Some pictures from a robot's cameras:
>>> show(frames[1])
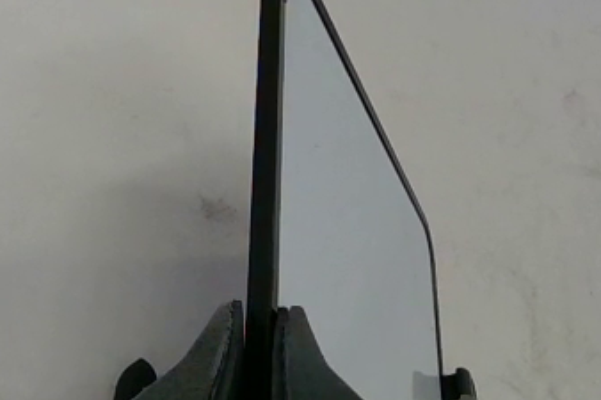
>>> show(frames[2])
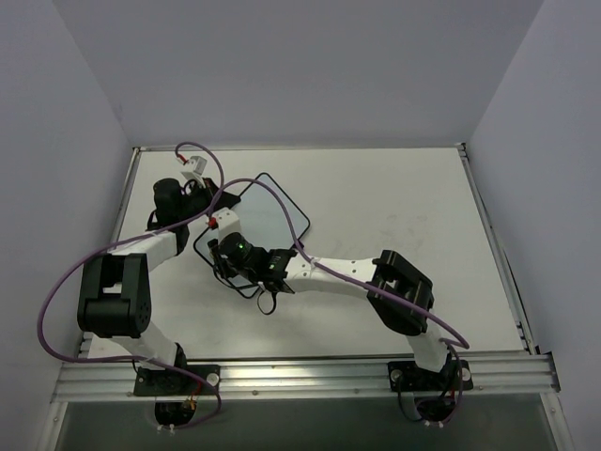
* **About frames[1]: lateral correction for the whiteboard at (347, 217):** right
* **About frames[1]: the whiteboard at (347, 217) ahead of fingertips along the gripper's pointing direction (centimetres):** 6.3
